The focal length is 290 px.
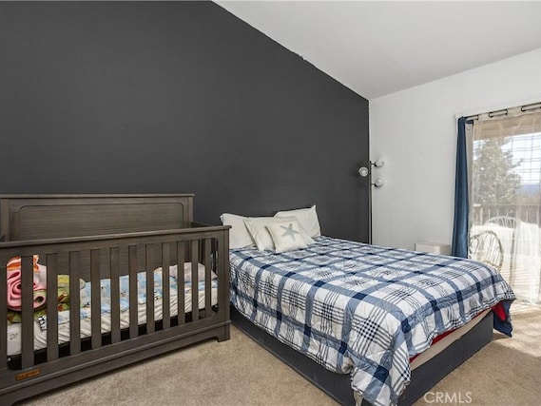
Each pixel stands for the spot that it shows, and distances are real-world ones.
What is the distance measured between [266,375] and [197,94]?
8.30 ft

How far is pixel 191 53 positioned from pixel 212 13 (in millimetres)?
520

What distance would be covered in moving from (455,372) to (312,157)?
2.72 meters

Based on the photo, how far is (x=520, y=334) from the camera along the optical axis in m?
2.23

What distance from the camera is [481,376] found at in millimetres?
1703

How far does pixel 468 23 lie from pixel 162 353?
372cm

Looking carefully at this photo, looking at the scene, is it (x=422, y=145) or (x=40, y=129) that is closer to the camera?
(x=40, y=129)

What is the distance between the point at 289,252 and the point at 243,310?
701 millimetres

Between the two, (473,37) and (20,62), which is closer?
(20,62)

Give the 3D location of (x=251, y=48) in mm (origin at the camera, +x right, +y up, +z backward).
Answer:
(-211, 1747, -3316)

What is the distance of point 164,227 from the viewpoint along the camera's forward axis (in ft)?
8.60

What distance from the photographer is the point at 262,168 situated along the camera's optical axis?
3.41 meters

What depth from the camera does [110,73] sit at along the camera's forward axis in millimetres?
2505

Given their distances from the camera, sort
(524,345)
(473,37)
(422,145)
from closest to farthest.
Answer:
(524,345), (473,37), (422,145)

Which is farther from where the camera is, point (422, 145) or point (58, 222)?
point (422, 145)

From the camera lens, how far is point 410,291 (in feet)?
5.10

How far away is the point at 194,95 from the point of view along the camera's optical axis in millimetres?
2938

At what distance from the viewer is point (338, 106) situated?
4.11m

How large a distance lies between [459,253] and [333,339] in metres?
2.52

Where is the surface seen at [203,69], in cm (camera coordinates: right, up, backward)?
(-67, 135, -299)

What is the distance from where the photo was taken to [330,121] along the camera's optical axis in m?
4.02

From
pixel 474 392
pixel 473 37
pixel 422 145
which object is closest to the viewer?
pixel 474 392

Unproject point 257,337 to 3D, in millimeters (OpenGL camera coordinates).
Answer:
(-97, -1000, -2192)
